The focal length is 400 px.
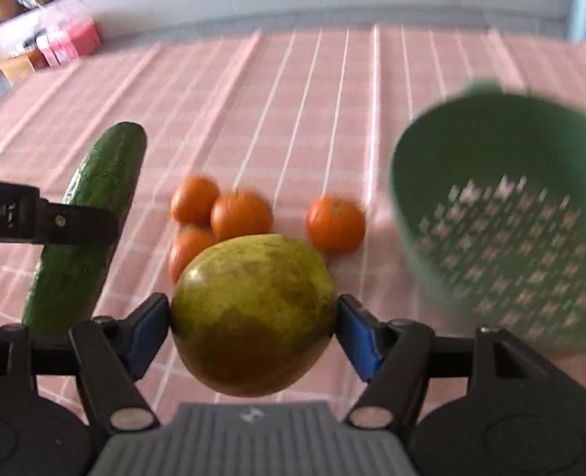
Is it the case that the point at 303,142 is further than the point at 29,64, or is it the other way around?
the point at 29,64

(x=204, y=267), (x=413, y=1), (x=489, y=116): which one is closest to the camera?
(x=204, y=267)

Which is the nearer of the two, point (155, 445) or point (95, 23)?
point (155, 445)

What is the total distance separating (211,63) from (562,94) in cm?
45.6

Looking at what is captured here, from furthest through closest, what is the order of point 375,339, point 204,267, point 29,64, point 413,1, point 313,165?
point 29,64 > point 413,1 > point 313,165 > point 204,267 > point 375,339

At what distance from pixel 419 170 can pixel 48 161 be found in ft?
1.413

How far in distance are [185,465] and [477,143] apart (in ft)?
0.973

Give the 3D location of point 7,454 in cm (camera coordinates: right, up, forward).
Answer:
(-3.9, -3.2, 4.1)

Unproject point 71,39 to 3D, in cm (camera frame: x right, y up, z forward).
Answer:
(-106.1, 95.1, 158.6)

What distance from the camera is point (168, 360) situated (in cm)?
26.1

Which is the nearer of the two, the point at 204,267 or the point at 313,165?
the point at 204,267

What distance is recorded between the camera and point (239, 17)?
1622mm

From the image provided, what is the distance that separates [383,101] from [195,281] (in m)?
0.341

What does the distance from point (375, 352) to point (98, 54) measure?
2.083 m

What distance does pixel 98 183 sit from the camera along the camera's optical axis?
17.7 centimetres

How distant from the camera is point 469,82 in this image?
405 millimetres

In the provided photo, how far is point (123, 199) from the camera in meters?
0.185

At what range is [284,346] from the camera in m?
0.118

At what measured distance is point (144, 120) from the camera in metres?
0.454

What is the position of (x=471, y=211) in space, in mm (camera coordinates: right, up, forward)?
(140, 18, 298)

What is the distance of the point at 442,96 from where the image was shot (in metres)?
0.393

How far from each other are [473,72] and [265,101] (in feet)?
0.816

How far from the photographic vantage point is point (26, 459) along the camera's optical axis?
0.042 meters
